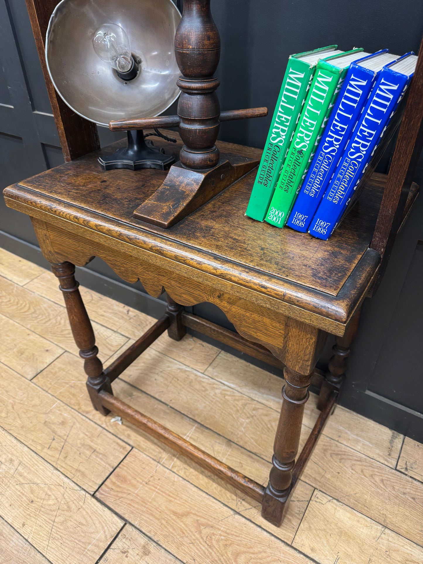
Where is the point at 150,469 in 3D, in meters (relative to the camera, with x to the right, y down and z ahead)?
(-0.20, 0.61, 1.27)

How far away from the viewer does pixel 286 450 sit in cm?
95

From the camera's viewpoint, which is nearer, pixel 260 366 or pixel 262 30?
pixel 262 30

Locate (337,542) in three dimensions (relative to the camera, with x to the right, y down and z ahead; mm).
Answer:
(353, 730, 1098)

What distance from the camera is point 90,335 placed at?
1256mm

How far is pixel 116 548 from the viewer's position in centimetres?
108

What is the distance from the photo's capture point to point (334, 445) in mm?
1345

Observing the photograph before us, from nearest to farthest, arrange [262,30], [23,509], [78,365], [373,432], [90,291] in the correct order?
[262,30] → [23,509] → [373,432] → [78,365] → [90,291]

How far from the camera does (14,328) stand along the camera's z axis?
5.93 feet

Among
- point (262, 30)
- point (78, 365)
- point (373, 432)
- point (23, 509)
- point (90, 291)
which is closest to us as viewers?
point (262, 30)

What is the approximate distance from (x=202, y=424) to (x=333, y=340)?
1.81 ft

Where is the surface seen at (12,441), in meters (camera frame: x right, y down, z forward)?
(-0.68, 0.55, 1.34)

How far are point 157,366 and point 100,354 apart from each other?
0.86ft

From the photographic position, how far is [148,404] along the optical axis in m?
1.47

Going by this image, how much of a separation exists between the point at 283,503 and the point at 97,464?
2.00 feet

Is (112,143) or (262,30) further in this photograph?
(112,143)

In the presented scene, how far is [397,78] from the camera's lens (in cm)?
58

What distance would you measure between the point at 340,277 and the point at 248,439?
89cm

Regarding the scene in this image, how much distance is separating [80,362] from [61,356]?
10 centimetres

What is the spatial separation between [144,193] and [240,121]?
43cm

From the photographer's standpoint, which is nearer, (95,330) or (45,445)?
(45,445)

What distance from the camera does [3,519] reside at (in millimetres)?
1148

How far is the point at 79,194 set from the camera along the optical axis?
902 mm
